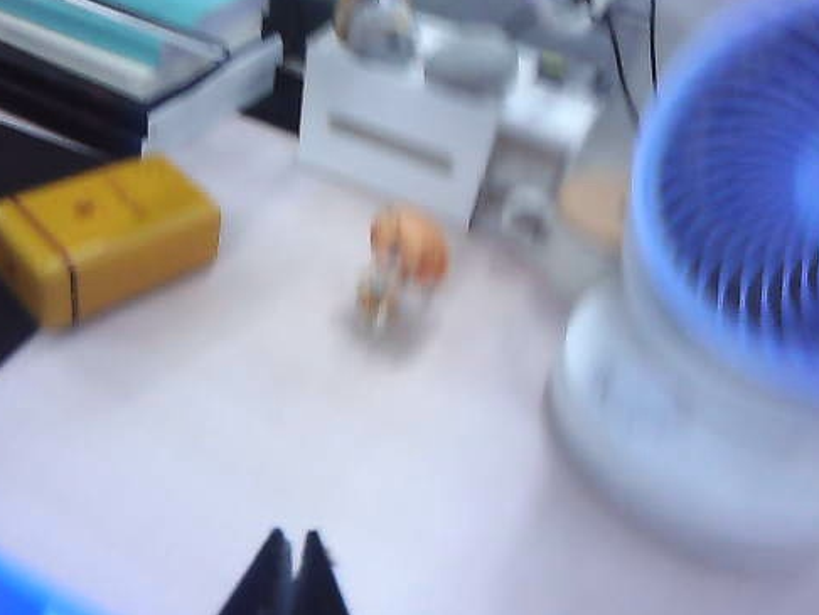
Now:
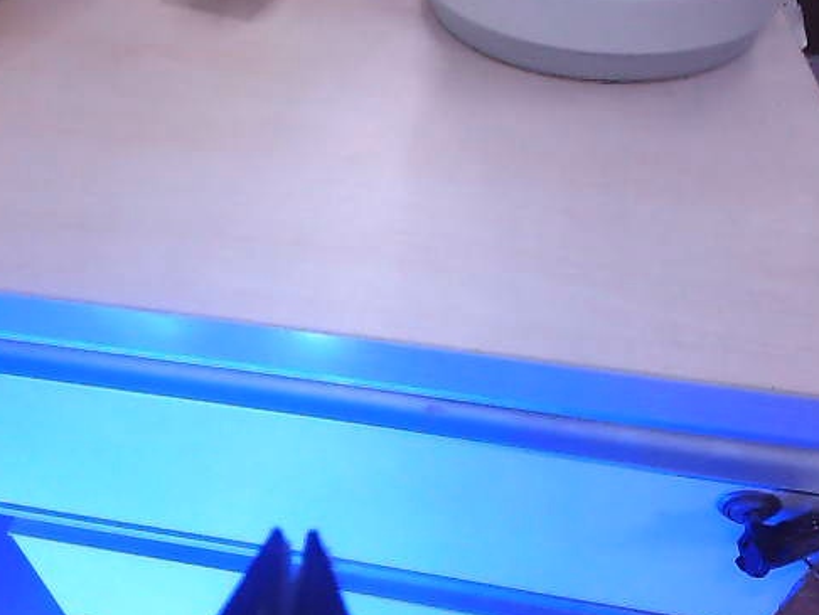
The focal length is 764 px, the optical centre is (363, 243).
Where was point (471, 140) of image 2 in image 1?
[554, 592]
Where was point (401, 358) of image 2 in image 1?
out of view
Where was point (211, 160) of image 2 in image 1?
[335, 542]
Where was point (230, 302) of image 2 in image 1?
out of view
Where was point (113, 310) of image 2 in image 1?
out of view
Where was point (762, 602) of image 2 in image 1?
out of view
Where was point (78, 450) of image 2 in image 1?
out of view
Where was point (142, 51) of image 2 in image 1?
[304, 381]
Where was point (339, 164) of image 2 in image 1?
[438, 584]
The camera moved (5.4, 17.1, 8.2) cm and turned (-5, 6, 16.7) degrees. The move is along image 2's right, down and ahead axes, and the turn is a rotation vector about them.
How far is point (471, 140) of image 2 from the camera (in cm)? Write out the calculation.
In image 1: (554, 592)
Lens distortion: small
Corrected for the turn = (554, 592) rotated by (5, -6, -16.7) degrees = (544, 454)
Shift in y = 454 - 140 = 314 px
Pixels from centre = 454 - 243 = 211 px
Depth = (focal length * move down - pixels from centre * move ahead) / shift = (764 * 17.1 - 211 * 8.2) / 314 = (13064.4 - 1730.2) / 314 = 11334.2 / 314 = 36.1 cm
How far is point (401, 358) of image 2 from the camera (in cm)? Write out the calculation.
In image 1: out of view, so can't triangulate
Depth by eye: about 28.0 cm
